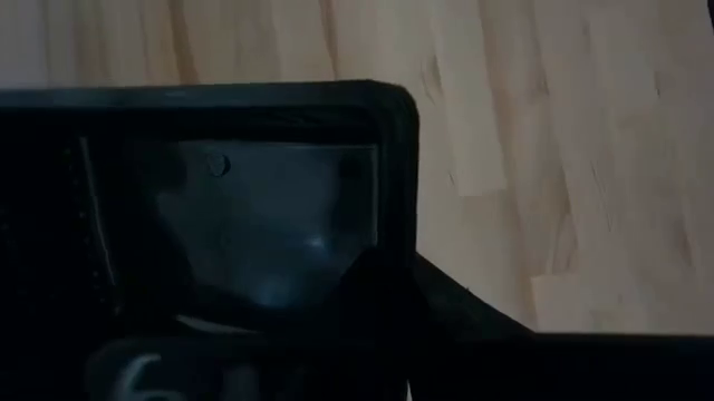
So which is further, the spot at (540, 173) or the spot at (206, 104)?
spot at (540, 173)

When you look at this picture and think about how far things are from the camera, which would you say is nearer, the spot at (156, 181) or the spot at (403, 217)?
spot at (403, 217)

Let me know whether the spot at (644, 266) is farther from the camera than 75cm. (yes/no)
No.

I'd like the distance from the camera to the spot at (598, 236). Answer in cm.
30.2

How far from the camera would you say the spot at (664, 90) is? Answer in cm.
30.6

